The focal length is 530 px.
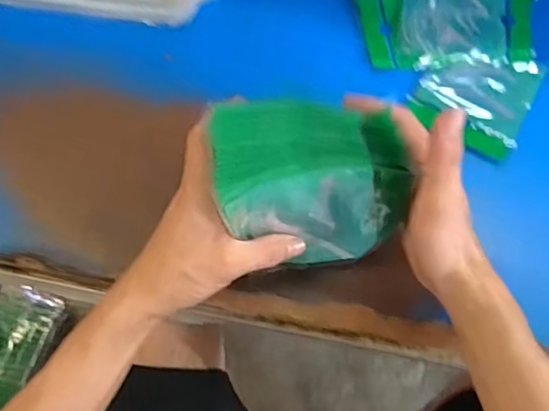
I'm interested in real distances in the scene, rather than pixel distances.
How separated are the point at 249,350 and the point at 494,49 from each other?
2.523 feet

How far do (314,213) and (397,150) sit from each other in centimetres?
7.6

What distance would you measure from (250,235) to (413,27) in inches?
11.47

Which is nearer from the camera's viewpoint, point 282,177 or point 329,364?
point 282,177

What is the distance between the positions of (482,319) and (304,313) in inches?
5.66

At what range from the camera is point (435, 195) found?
32.2 centimetres

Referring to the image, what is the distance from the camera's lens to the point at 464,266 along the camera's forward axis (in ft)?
1.11

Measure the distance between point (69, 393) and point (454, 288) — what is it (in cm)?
25.9

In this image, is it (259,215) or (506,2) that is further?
(506,2)

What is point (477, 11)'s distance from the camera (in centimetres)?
52.0

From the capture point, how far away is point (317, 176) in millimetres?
354

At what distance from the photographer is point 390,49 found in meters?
0.52

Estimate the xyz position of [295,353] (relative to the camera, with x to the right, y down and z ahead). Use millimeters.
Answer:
(46, 301, 1092)

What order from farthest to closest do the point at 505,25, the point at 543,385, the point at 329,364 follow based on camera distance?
the point at 329,364 → the point at 505,25 → the point at 543,385

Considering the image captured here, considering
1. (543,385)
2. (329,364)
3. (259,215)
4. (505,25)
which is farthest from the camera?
(329,364)

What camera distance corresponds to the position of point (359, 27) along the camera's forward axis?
0.53 m

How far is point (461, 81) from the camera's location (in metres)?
0.50

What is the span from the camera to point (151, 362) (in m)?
0.46

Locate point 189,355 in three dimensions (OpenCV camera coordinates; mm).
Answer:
(-74, 133, 483)

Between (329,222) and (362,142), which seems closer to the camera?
(362,142)

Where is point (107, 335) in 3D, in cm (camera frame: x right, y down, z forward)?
(-11.0, 8.6, 36.6)

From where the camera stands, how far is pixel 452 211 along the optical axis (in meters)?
0.33

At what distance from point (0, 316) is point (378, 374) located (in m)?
0.78
